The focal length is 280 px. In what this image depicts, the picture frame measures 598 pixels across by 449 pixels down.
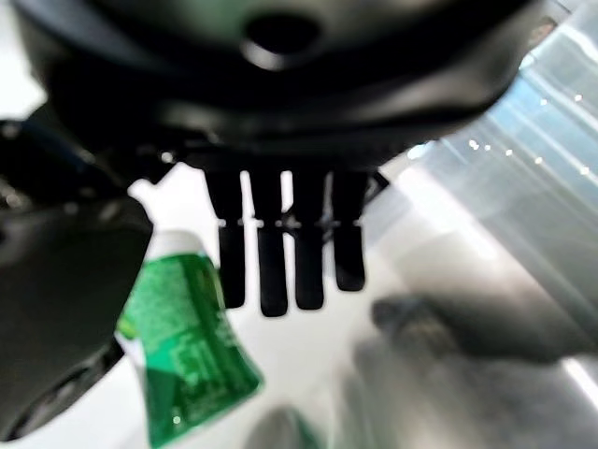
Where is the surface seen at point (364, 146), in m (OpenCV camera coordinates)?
(0.015, -0.019, 0.061)

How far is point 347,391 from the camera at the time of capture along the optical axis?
16.0cm

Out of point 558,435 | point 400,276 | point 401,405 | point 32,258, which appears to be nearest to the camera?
point 32,258

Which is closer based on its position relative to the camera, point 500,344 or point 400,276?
point 500,344

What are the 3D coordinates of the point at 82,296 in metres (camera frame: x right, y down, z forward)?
(-0.051, 0.015, 0.067)

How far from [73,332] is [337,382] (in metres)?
0.140

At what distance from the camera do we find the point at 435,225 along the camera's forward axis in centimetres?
21.5

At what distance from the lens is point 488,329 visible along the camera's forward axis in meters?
0.141

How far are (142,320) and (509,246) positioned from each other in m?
0.201

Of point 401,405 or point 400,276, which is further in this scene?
point 400,276

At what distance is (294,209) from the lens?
10.4 centimetres

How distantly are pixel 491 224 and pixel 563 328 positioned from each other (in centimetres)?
8.0

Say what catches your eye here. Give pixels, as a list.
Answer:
- green bottle (182,351)

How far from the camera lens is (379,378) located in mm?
154

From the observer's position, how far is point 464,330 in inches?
5.81

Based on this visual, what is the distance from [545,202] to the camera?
0.581 feet

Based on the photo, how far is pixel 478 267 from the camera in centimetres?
16.9

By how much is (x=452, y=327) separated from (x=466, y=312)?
1.1 centimetres
